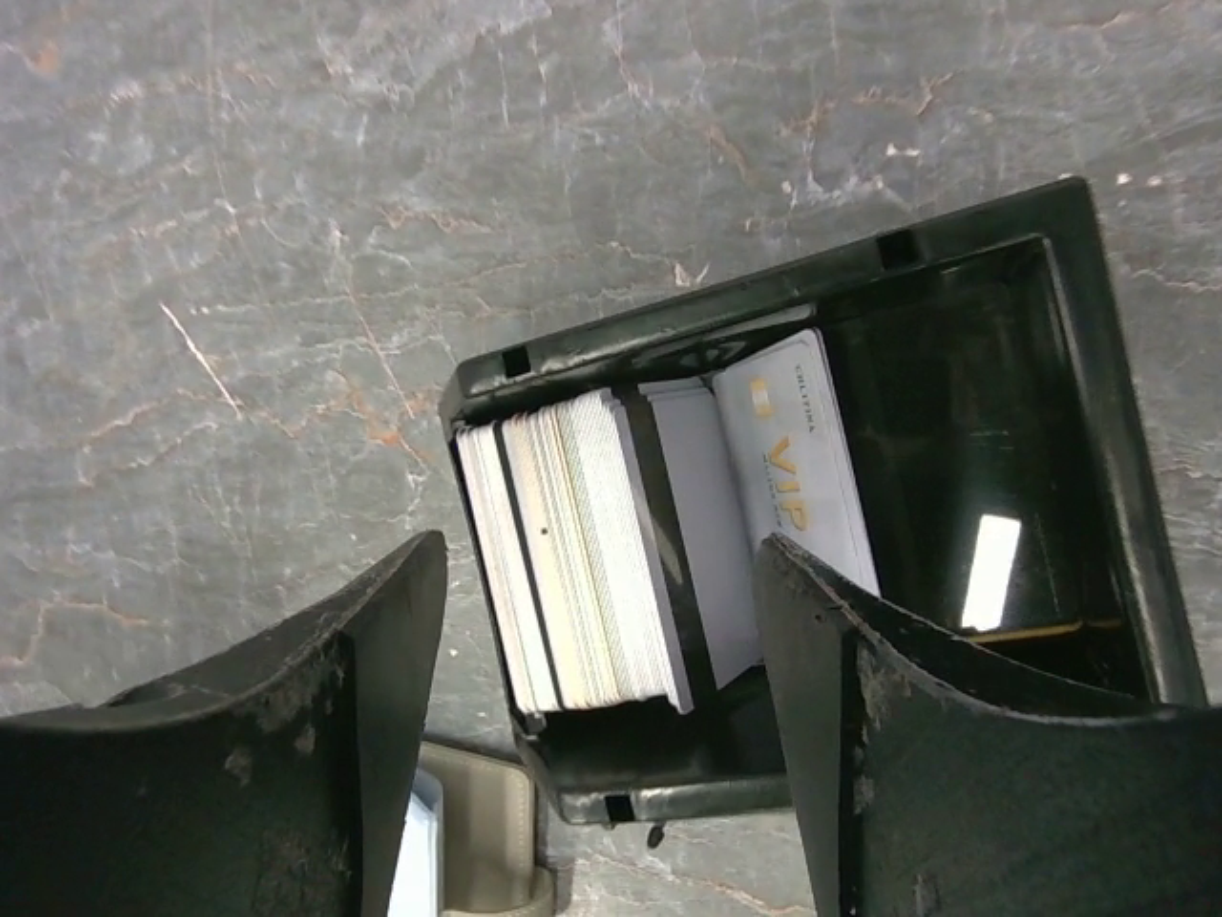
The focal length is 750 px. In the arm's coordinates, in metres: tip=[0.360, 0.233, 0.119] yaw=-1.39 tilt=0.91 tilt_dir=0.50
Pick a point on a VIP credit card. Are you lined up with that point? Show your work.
VIP credit card: at (774, 396)
Spot straight below the gripper: (690, 513)
Error right in the picture ≈ 0.023 m
Error up in the picture ≈ 0.033 m
Picture right, in the arm's axes = (cos(yaw), sin(yaw)) = (cos(-1.39), sin(-1.39)) = (0.180, -0.984)
Picture up, in the arm's axes = (-sin(yaw), cos(yaw)) = (0.984, 0.180)
Move = error right × picture right + error up × picture up = 0.023 × (0.180, -0.984) + 0.033 × (0.984, 0.180) = (0.037, -0.017) m
Goal = tip + move = (0.360, 0.233) + (0.037, -0.017) = (0.397, 0.216) m
Distance to move = √(0.037² + (-0.017)²) = 0.041 m
Lined up (within 0.02 m)? 0.041 ≥ 0.02, so no
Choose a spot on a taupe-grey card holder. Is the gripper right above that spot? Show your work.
Taupe-grey card holder: at (493, 877)
Spot straight below the gripper: (690, 513)
Error right in the picture ≈ -0.089 m
Error up in the picture ≈ -0.149 m
Picture right, in the arm's axes = (cos(yaw), sin(yaw)) = (cos(-1.39), sin(-1.39)) = (0.180, -0.984)
Picture up, in the arm's axes = (-sin(yaw), cos(yaw)) = (0.984, 0.180)
Move = error right × picture right + error up × picture up = -0.089 × (0.180, -0.984) + (-0.149) × (0.984, 0.180) = (-0.163, 0.061) m
Goal = tip + move = (0.360, 0.233) + (-0.163, 0.061) = (0.197, 0.294) m
Distance to move = √((-0.163)² + 0.061²) = 0.174 m
Lined up (within 0.02 m)? 0.174 ≥ 0.02, so no
